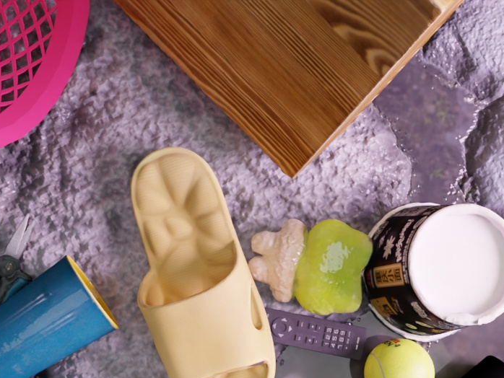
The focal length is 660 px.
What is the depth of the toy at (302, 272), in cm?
62.4
